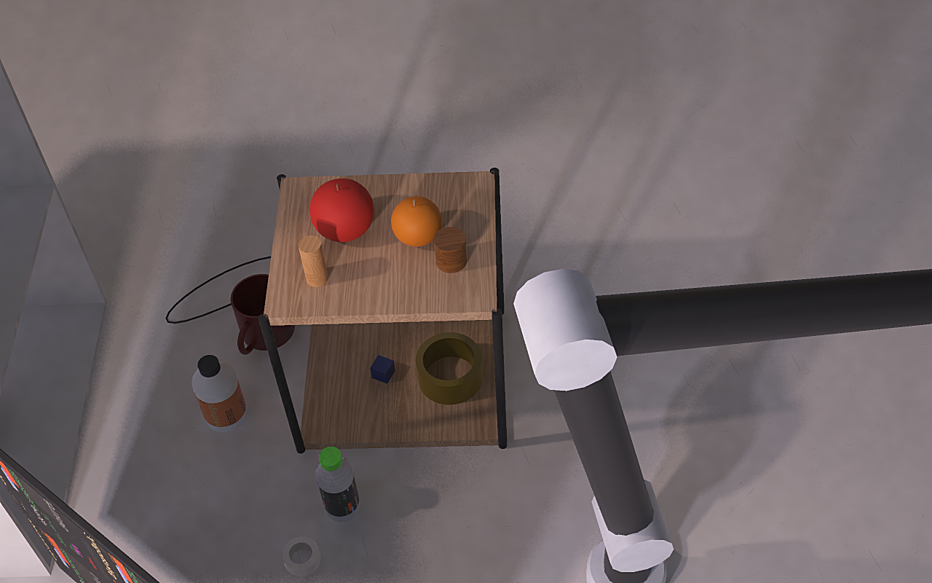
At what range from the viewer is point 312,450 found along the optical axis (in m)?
1.82

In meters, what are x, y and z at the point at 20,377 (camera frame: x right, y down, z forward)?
(-0.683, 0.132, 1.915)

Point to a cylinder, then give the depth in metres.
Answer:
[313,261], 1.560 metres

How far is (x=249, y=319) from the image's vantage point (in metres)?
1.88

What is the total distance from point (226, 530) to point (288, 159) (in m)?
0.72

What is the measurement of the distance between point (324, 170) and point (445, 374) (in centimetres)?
49.8

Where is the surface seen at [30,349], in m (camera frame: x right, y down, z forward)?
(-0.679, 0.090, 1.949)

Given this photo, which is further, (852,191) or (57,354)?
(852,191)

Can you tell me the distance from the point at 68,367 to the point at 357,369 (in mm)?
450

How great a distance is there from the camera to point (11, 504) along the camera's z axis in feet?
5.83

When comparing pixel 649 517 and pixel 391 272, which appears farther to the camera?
pixel 391 272

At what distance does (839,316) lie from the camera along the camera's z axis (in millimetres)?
1298

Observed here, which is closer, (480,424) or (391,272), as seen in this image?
(391,272)

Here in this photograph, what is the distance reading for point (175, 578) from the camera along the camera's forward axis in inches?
67.04

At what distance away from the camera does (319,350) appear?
6.270 ft

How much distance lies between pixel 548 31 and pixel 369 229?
0.87 metres

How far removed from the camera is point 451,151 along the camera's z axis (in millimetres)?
2185

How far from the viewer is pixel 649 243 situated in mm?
2034
